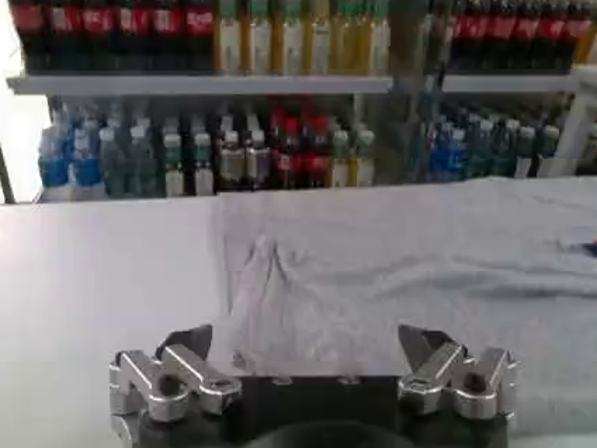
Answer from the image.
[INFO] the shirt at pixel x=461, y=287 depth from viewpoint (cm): 32.0
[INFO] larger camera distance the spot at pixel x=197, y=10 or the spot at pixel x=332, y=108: spot at pixel x=332, y=108
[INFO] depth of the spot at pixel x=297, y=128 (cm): 117.7
